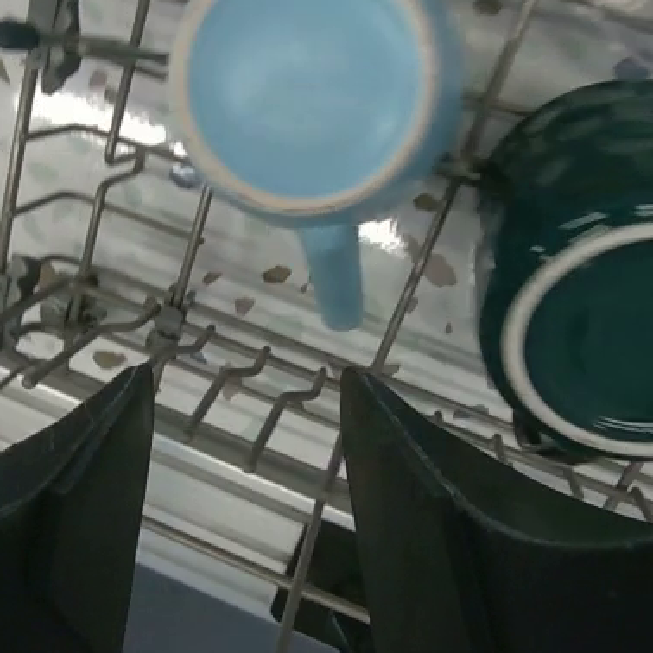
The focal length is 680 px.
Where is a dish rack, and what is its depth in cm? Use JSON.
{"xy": [71, 297], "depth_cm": 30.5}
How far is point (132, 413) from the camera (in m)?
0.121
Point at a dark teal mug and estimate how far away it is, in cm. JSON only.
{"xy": [636, 263], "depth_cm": 15.7}
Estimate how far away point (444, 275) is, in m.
0.299
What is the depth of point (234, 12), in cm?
14.3
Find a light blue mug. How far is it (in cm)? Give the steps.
Position in the image: (316, 52)
Opposite edges: (226, 199), (448, 15)
Apparent span = √((448 − 226)² + (199 − 15)²) = 288 px
Real span ≈ 6.2 cm
Depth = focal length × real span / apparent span = 680 × 6.2 / 288 = 14.6 cm
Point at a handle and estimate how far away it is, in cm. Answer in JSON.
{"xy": [332, 251], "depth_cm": 16.8}
